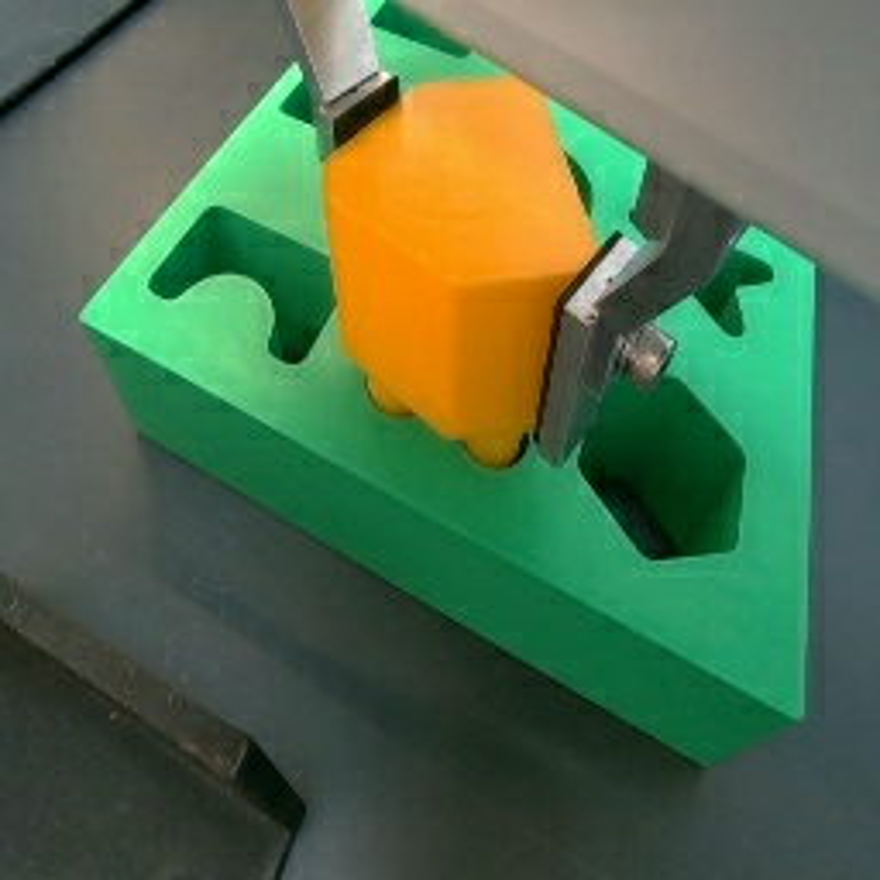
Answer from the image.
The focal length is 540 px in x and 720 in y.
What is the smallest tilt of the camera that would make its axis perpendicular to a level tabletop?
34°
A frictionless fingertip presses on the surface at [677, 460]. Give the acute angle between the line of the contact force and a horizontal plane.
0°
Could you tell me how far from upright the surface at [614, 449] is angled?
0°
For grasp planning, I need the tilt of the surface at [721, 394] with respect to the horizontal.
0°
